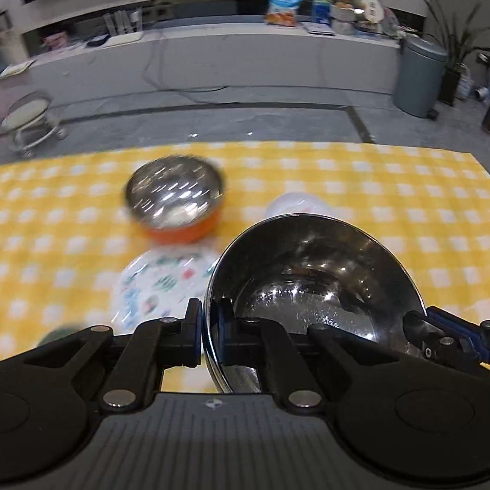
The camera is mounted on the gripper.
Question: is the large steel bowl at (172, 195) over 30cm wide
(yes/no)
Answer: no

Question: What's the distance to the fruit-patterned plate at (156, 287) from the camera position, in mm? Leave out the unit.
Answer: 371

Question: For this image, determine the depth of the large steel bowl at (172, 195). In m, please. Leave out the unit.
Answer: 0.416

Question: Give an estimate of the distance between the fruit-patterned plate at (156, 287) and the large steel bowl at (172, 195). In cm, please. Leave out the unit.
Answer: 12.4

